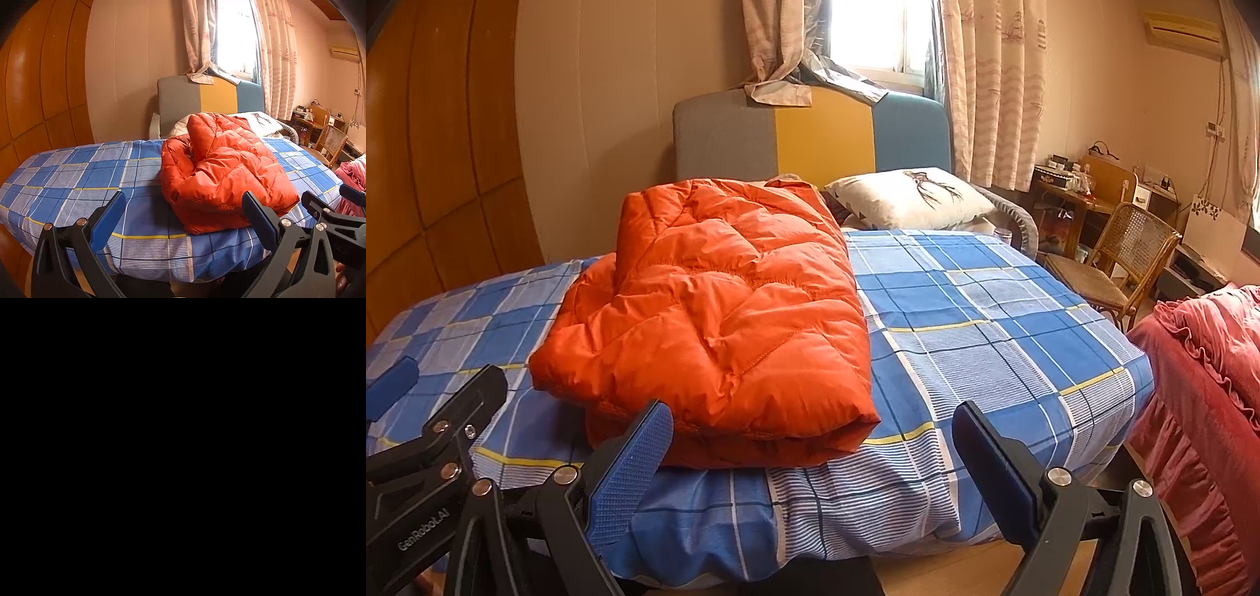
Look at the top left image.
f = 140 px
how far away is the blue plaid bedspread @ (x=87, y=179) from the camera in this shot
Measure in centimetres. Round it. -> About 39 centimetres.
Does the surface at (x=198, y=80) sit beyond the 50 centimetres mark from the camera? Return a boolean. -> True
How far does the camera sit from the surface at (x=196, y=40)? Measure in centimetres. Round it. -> About 102 centimetres.
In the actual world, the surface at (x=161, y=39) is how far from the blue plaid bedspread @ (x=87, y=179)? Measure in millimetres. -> About 1518 millimetres.
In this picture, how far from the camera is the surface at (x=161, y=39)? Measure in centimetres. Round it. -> About 115 centimetres.
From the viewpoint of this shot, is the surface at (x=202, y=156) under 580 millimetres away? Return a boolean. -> True
